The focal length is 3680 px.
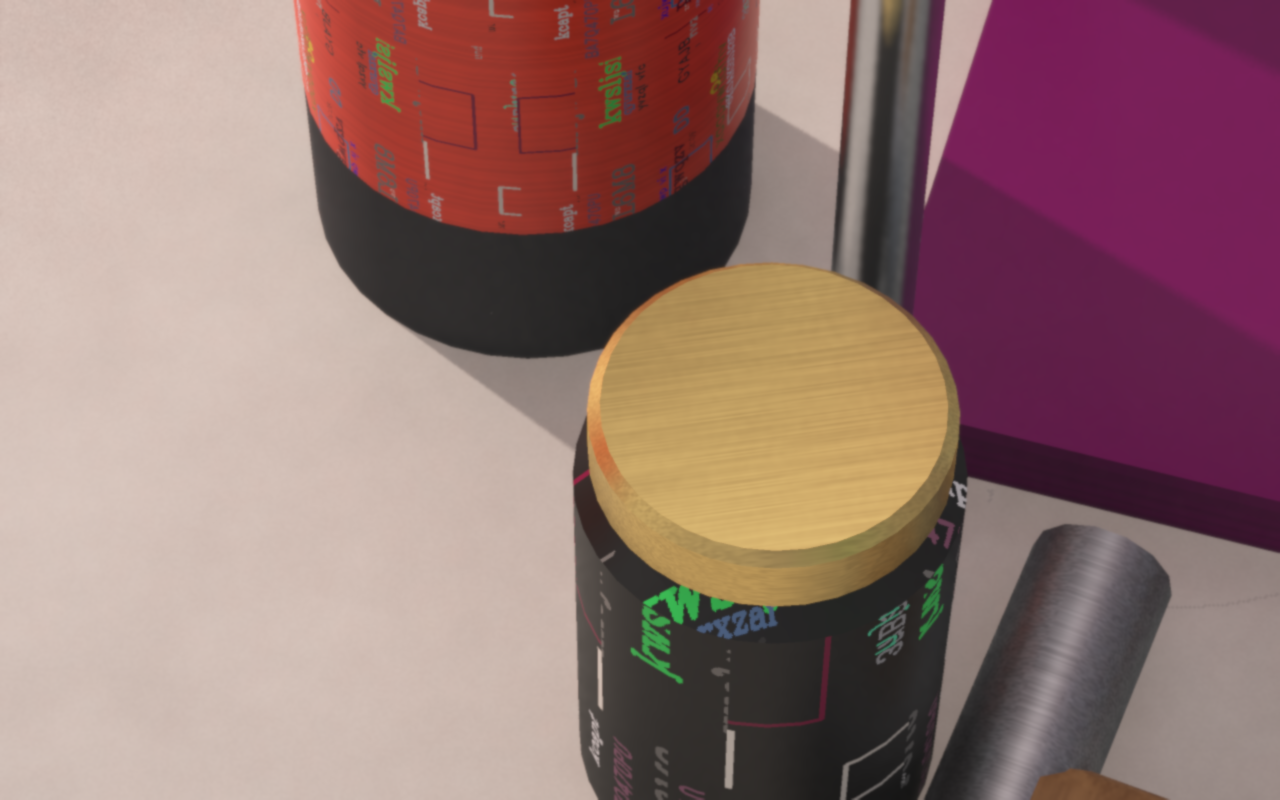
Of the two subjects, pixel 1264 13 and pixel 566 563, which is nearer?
pixel 566 563

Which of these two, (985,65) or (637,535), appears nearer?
(637,535)

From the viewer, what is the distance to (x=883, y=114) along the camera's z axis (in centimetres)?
61.2

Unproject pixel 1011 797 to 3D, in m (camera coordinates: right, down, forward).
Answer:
(0.064, 0.068, 0.634)

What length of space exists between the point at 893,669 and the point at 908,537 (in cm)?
3.4

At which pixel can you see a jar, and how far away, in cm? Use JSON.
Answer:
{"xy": [766, 543], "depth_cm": 56.6}

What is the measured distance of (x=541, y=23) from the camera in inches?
25.12

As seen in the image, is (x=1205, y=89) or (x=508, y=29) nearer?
(x=508, y=29)

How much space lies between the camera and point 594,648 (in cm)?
61.4

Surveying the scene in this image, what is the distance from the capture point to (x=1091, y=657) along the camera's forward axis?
65.1cm

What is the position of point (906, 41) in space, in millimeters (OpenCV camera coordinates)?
(43, -58, 597)

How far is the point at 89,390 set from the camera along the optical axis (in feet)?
2.346

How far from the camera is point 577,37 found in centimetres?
64.3

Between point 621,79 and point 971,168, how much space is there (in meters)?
0.098

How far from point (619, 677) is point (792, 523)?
57 millimetres

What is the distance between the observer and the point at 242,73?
0.761 metres

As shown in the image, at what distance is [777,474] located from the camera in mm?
573

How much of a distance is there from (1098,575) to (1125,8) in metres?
0.144
